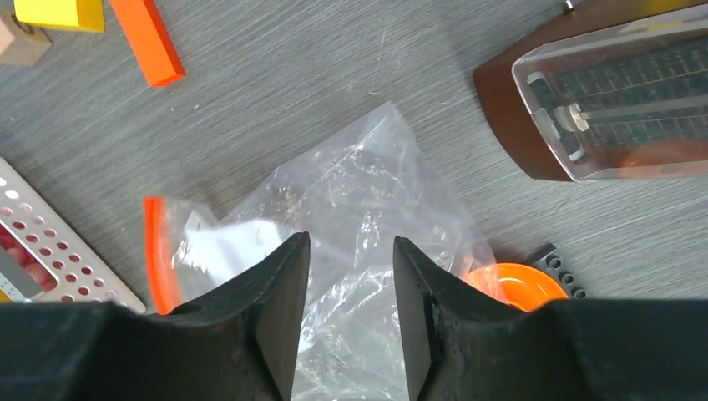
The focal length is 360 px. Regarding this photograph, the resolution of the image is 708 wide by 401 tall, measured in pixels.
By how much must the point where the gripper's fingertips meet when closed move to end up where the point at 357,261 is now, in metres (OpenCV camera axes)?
(0.004, 0.032, 0.147)

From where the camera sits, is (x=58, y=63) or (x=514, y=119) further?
(x=58, y=63)

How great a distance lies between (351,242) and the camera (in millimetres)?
297

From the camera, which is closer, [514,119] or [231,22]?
[514,119]

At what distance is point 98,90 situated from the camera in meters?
0.297

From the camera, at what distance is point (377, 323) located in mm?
302

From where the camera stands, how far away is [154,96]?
0.958ft

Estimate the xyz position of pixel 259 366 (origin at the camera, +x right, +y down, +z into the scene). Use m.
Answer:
(-0.019, 0.033, 0.072)

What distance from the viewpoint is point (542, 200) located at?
27.1 centimetres

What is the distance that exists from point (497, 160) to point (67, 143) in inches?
14.24

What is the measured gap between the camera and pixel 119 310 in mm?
35

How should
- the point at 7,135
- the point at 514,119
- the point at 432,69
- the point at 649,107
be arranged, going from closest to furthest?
the point at 649,107, the point at 514,119, the point at 432,69, the point at 7,135

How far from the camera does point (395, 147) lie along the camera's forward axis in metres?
0.275

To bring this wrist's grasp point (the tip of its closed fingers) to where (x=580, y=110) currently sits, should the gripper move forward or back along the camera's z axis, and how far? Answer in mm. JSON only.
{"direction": "forward", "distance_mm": 24}

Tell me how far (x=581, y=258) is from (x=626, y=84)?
0.173 metres

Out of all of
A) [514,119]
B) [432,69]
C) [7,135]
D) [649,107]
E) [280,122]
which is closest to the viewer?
[649,107]

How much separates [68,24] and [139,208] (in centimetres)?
14.8

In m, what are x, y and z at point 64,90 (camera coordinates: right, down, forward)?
(-0.246, -0.094, 0.302)

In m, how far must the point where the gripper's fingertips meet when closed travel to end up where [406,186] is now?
0.141

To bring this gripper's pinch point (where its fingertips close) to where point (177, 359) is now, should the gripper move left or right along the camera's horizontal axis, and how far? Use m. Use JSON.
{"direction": "left", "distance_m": 0.020}

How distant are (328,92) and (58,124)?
240 mm

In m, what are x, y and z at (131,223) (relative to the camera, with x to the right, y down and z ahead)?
(-0.203, 0.020, 0.324)

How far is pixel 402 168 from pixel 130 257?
0.262 meters

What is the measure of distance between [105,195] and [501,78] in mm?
335

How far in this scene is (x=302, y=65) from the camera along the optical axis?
0.270 m

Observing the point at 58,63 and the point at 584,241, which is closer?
the point at 584,241

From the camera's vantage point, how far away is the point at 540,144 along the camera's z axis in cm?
20.6
